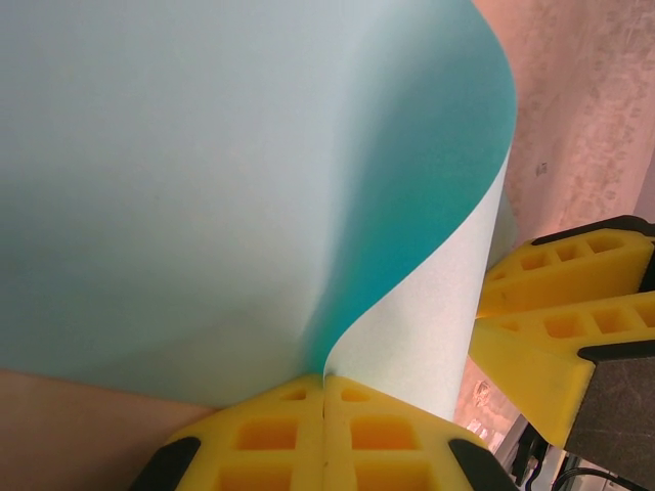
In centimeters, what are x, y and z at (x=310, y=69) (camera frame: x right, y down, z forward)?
(-0.2, -2.9, 6.5)

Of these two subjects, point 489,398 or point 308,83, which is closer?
point 308,83

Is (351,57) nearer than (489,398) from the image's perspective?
Yes

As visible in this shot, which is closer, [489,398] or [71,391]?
[71,391]

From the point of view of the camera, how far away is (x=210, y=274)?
64mm

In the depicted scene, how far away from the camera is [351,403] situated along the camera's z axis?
7.5cm

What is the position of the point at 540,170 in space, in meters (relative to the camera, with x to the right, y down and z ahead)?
(0.096, -0.034, 0.175)

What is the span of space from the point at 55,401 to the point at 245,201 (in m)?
0.038

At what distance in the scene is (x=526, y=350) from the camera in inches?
4.06

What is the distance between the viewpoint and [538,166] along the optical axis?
17.2cm

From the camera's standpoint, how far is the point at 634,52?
0.245 meters

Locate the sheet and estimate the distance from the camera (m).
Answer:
(225, 184), 0.061 m

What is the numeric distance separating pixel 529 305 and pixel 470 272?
51 millimetres

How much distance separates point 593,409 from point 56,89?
122mm

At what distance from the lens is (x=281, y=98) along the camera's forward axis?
2.49 inches

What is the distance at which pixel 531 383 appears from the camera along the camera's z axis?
4.08 inches

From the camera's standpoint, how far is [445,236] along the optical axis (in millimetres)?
90

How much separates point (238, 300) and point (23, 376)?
31 millimetres
